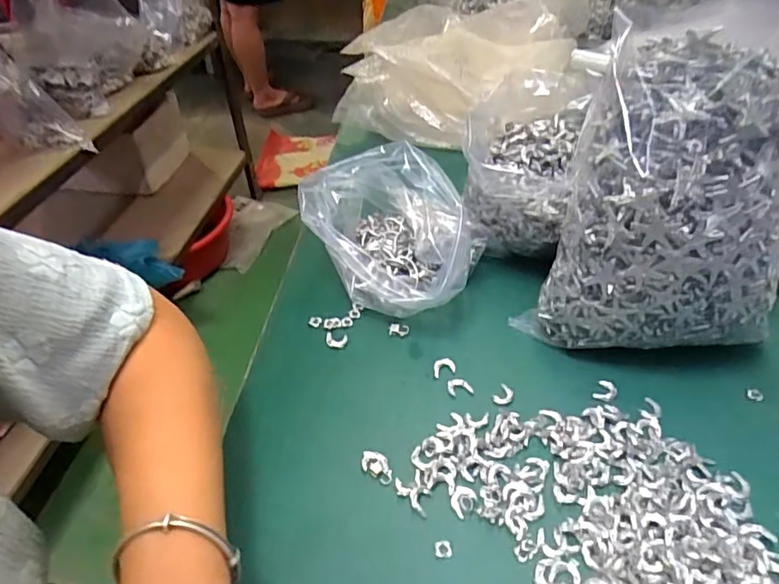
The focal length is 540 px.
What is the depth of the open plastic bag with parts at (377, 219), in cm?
47.2
